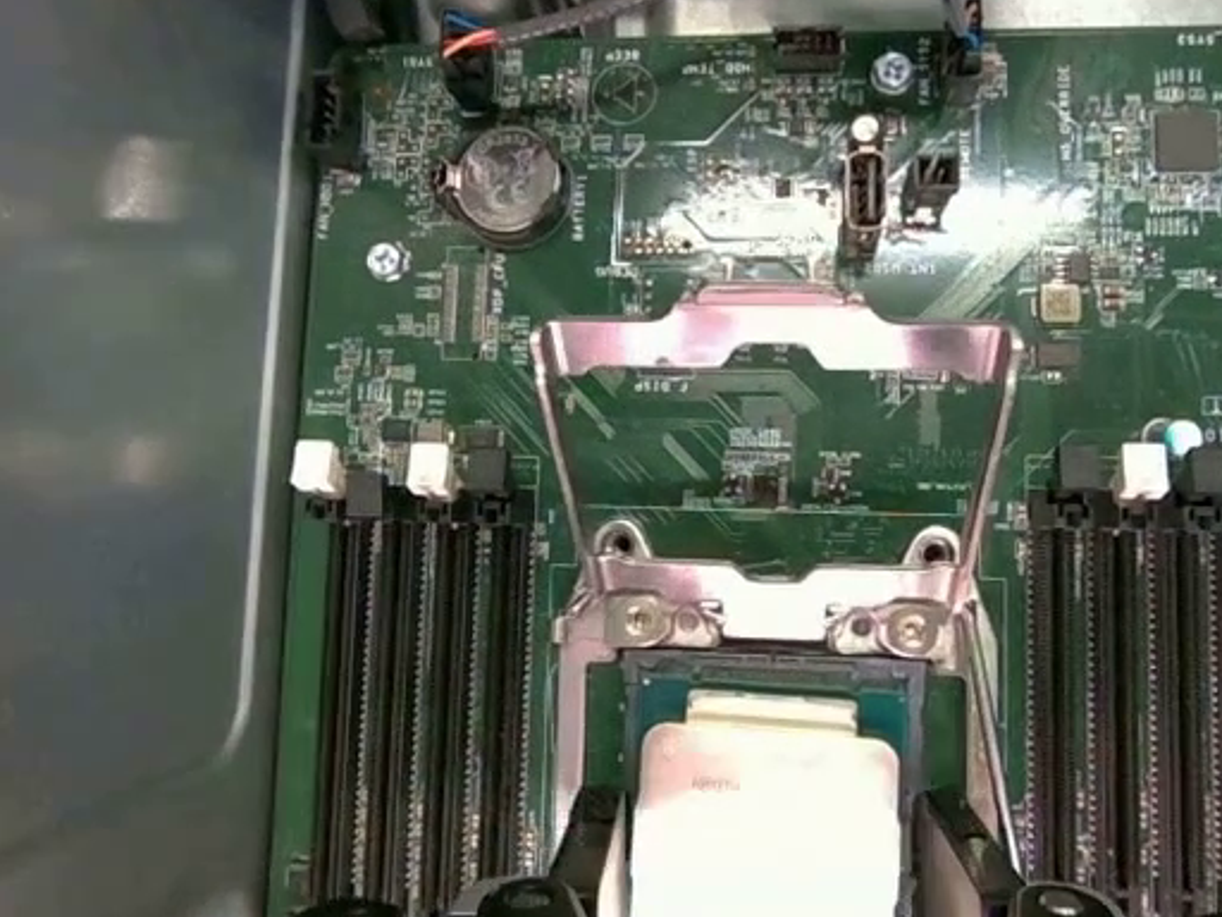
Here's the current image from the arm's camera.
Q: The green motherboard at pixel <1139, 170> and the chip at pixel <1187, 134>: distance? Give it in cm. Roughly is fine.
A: roughly 1 cm
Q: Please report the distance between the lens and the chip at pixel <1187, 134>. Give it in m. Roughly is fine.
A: 0.17 m.
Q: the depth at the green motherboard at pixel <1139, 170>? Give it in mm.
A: Approximately 169 mm.
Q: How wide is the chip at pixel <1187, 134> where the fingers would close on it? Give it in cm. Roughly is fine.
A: I'd put it at 1 cm.
